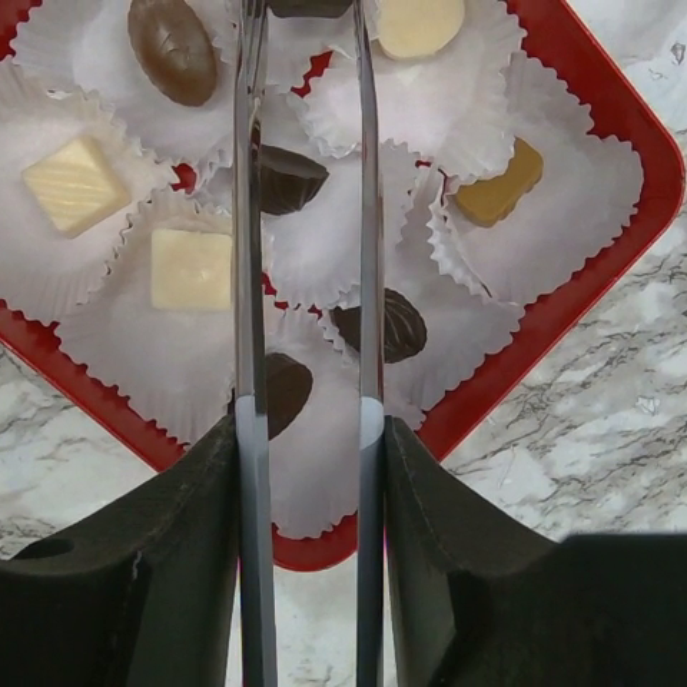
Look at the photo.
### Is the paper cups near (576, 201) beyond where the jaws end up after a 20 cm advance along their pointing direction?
no

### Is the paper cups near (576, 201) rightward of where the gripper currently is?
yes

